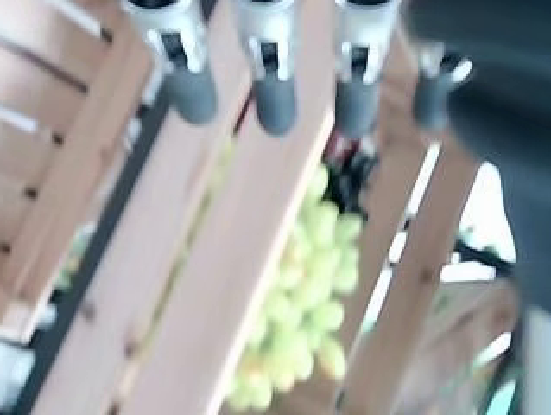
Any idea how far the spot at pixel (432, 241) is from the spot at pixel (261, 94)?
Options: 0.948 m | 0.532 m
0.532 m

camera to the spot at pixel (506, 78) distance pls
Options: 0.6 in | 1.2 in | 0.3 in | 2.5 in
2.5 in

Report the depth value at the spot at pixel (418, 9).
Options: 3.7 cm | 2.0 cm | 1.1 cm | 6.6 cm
6.6 cm

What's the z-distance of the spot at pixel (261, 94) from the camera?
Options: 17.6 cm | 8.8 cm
17.6 cm

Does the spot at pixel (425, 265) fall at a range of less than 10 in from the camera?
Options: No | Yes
No

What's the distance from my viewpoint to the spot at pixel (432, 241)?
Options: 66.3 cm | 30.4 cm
66.3 cm

